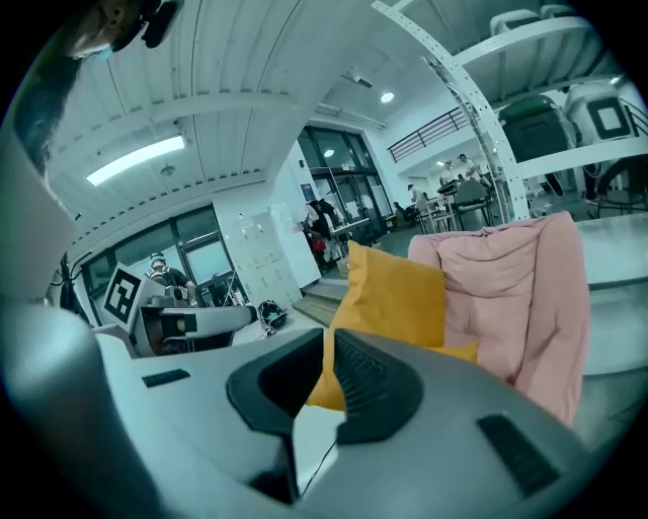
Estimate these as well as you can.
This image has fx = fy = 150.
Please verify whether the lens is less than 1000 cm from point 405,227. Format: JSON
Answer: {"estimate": true}
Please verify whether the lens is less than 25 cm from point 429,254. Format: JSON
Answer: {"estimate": false}
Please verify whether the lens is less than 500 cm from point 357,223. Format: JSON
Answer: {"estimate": true}
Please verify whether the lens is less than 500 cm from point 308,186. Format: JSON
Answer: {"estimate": true}
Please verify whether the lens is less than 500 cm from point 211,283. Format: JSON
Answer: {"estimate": true}
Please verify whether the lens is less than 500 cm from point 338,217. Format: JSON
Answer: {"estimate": true}
